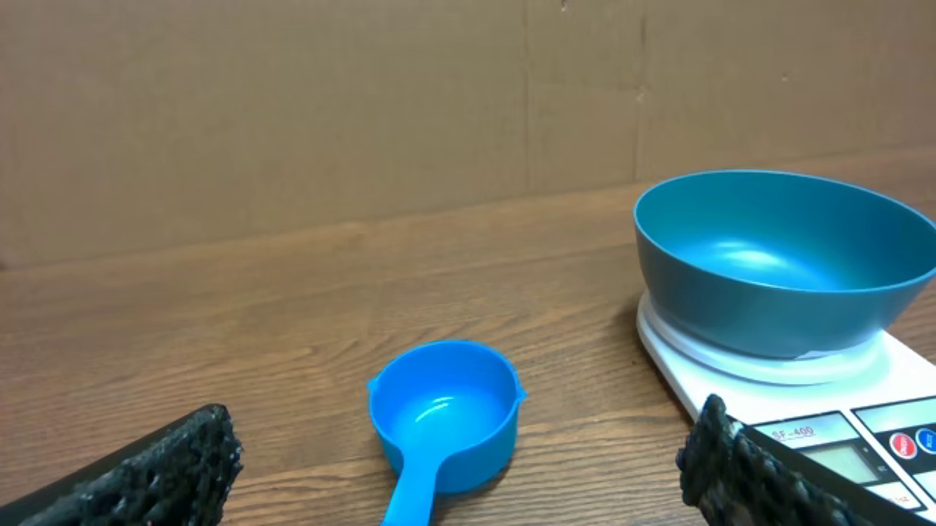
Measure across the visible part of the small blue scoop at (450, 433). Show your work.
Physical size ≈ 9.3 cm
Opposite edges: (440, 341), (457, 493)
Size in pixels = √((457 − 440)² + (493 − 341)²) = 153 px
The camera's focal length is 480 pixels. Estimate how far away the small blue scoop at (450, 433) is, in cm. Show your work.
Distance from the camera = focal length × physical size ÷ size in pixels = 480 × 9.3 ÷ 153 = 29.2 cm
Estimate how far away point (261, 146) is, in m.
0.553
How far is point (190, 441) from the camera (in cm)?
8.1
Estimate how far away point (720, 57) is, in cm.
58.0
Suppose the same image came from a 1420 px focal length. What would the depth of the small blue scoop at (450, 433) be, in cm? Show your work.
Distance from the camera = focal length × physical size ÷ size in pixels = 1420 × 9.3 ÷ 153 = 86.3 cm
